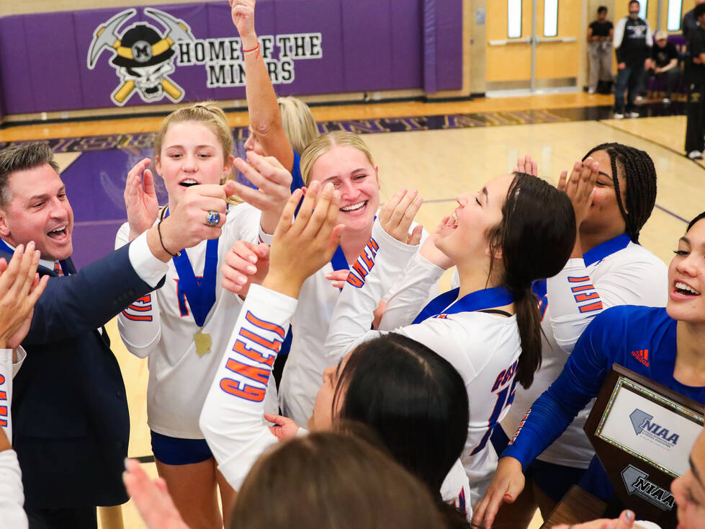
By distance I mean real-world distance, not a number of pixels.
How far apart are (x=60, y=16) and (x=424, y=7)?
7.99m

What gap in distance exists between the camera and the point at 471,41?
16062 mm

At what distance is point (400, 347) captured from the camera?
1.50 metres

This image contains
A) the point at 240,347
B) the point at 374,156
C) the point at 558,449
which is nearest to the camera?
the point at 240,347

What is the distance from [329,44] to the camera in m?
15.5

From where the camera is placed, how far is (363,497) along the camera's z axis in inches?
36.5

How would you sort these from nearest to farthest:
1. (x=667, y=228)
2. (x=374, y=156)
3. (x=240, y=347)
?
(x=240, y=347) → (x=667, y=228) → (x=374, y=156)

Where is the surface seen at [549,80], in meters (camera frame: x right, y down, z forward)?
(4.89, -4.58, 16.96)

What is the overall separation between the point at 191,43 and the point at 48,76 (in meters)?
3.22

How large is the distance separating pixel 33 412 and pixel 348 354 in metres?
1.18

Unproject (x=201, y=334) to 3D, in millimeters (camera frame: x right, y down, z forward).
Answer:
(-552, 255, 2518)

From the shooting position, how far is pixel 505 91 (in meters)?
16.9

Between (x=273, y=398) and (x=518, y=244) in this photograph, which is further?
(x=273, y=398)

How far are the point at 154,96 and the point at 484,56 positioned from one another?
779 centimetres

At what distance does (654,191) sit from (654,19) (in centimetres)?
1593

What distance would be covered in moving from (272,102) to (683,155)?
29.3 ft

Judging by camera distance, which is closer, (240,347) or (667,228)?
(240,347)

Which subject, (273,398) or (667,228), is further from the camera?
(667,228)

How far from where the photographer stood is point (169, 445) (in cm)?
263

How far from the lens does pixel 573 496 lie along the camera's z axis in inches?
72.9

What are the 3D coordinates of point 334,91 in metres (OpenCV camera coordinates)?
(-0.42, -4.01, 15.88)

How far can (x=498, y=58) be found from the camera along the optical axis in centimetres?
1665

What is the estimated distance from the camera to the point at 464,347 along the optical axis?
176 centimetres
